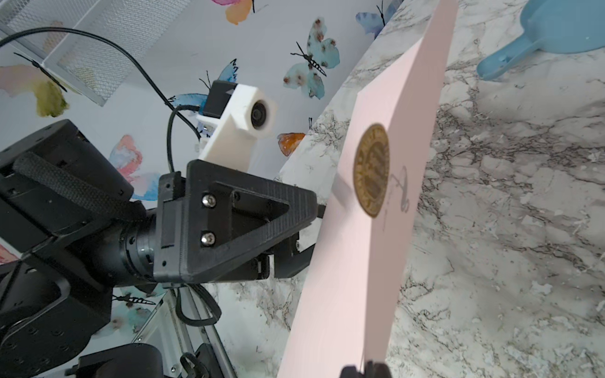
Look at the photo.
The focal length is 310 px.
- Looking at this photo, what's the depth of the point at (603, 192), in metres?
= 0.225
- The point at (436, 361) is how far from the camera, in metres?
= 0.250
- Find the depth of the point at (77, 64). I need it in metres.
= 0.390
